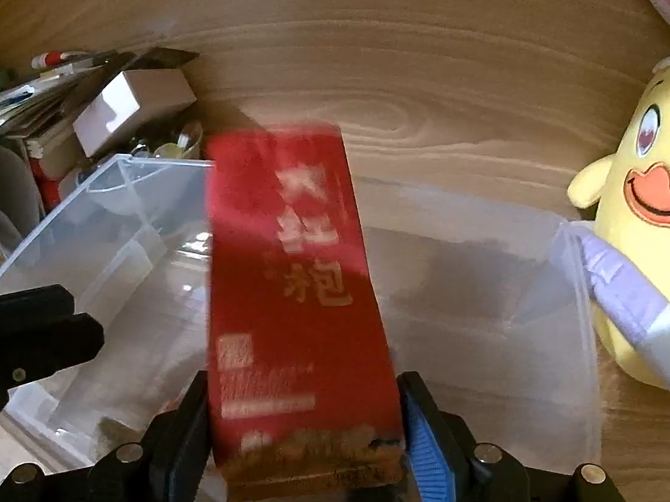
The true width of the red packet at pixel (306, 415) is 0.051 m.
